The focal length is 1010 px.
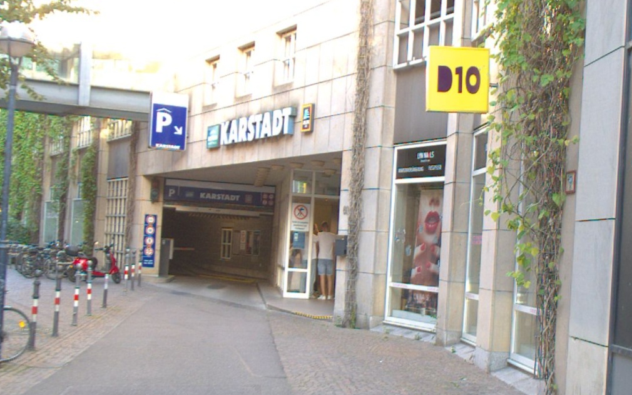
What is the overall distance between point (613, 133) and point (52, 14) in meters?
10.7

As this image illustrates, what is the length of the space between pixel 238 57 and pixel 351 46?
21.0 ft

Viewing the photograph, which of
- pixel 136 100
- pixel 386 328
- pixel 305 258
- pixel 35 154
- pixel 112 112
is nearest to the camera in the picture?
pixel 386 328

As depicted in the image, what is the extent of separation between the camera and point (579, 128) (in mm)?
9601

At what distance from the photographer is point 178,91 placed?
28396 millimetres

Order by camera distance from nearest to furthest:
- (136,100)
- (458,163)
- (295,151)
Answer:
(458,163) < (295,151) < (136,100)

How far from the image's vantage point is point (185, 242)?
43904mm

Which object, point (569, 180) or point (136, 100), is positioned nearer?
point (569, 180)

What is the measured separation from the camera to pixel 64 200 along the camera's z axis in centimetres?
4221

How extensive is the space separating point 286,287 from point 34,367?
13.2 meters

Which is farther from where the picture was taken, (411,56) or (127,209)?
(127,209)

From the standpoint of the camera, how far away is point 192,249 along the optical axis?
4293cm

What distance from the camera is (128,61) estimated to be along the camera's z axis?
109 ft

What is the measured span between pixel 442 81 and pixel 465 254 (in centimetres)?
353

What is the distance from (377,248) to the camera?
18.6m

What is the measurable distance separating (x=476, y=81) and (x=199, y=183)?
20573 mm

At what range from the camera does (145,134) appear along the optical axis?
32.4 m

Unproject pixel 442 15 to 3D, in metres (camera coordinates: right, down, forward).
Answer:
(2.16, -2.94, 17.29)

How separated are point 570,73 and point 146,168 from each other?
78.1ft

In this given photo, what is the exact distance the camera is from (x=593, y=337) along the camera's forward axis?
864cm

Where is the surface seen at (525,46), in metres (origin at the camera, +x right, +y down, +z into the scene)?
(2.08, -1.43, 9.98)

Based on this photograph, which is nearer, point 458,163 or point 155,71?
point 458,163

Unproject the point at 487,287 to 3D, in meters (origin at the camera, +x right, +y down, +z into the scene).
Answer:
(2.26, 1.12, 13.20)
